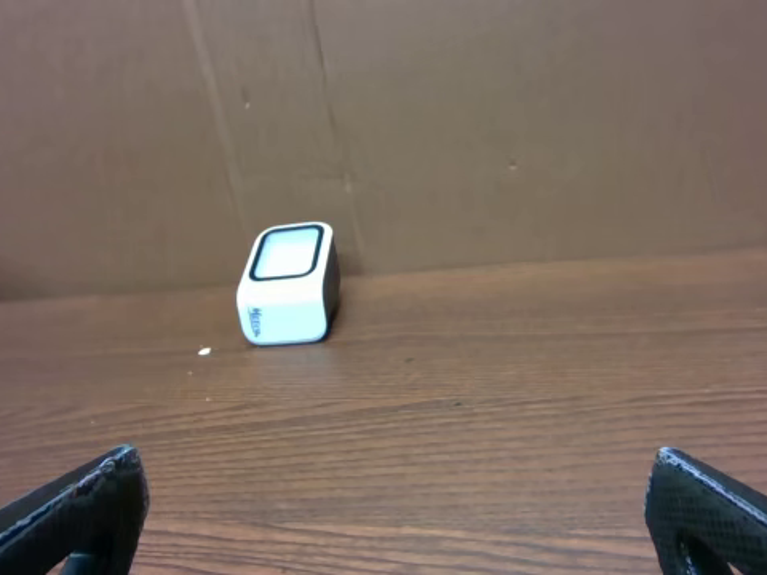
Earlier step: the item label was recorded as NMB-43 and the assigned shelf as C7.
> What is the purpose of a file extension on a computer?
A file extension indicates the format of a file, which helps the operating system select a suitable program to open it.
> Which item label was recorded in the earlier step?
NMB-43
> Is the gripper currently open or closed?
Open
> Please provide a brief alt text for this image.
Small white block-shaped object on wood-grain surface
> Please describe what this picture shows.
A small white block-shaped object with dark sides and a dark-outlined square on top rests on a brown wood-grain surface in front of a plain brown backdrop, with two dark gripper fingers visible at the lower edges.
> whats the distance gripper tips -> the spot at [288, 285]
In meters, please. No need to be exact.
0.43 m
